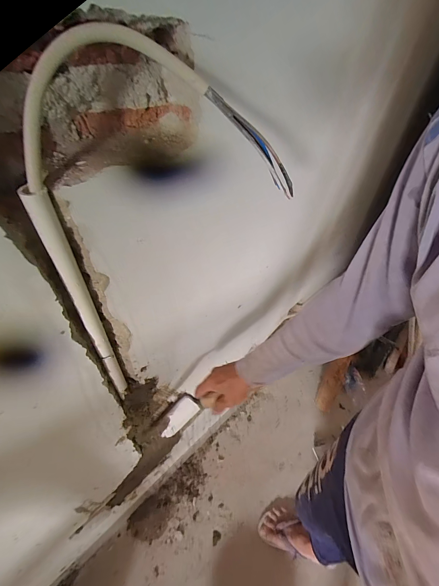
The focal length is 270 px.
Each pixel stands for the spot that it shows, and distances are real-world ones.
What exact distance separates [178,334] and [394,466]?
0.36 meters

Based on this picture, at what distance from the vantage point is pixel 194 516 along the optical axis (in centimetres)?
92.8

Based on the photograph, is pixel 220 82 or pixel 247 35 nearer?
pixel 247 35

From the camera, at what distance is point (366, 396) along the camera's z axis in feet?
3.87

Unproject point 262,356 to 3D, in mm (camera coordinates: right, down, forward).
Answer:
(72, 106, 454)

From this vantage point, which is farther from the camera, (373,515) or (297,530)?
(297,530)

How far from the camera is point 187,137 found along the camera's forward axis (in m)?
0.29

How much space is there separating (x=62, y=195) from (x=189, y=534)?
1095mm

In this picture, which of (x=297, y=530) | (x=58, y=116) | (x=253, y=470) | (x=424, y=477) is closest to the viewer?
(x=424, y=477)

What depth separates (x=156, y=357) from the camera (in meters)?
0.48

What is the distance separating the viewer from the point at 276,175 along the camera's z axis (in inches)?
11.07

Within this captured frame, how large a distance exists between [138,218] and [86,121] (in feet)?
0.32

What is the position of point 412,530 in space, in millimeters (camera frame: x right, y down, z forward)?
(145, 178, 206)

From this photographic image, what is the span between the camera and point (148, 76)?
0.27 m

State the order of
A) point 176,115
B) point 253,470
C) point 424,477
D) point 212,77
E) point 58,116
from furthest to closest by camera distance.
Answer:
point 253,470, point 176,115, point 212,77, point 58,116, point 424,477

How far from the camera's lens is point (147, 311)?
40.2 centimetres

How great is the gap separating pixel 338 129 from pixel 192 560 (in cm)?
123.5

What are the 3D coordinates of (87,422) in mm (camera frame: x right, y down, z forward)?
(-212, 207, 440)

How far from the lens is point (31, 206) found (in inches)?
8.85

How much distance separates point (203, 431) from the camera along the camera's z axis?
100.7cm

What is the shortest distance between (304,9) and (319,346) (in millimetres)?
414

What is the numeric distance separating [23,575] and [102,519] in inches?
6.99

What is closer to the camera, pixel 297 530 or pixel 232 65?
pixel 232 65
